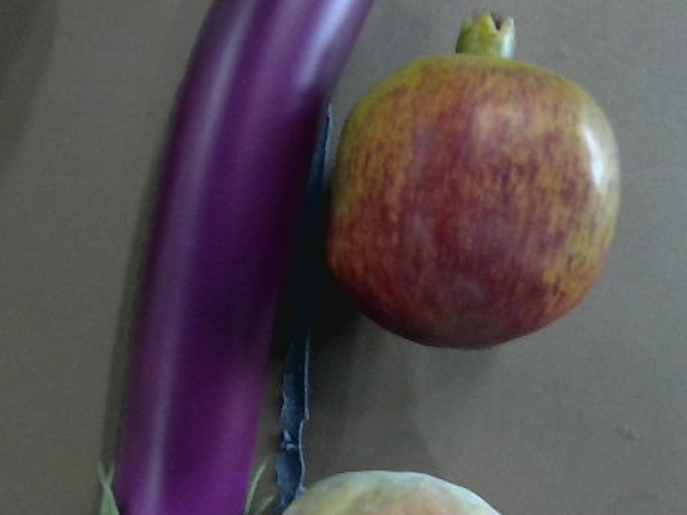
Who is nearer to the camera, the spot at pixel 526,120 or the spot at pixel 121,215?
=> the spot at pixel 526,120
the depth at the spot at pixel 320,175?
=> 8.7 inches
which one is more distant the spot at pixel 550,48 or the spot at pixel 574,175
=> the spot at pixel 550,48
